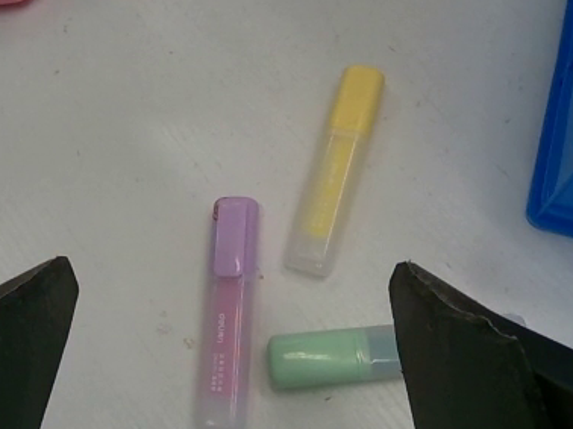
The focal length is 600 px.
After turning the image a quarter turn clockwise, would the pink highlighter located at (228,337) sit above or below the green highlighter located at (355,353)?
Answer: above
If the robot visits the pink highlighter located at (228,337) first and then the green highlighter located at (355,353), which way does it travel between them, right or left?
Answer: right
If this image loads line by line from the top down, which of the pink highlighter located at (228,337) or the yellow highlighter located at (338,164) appears on screen first?
Answer: the yellow highlighter
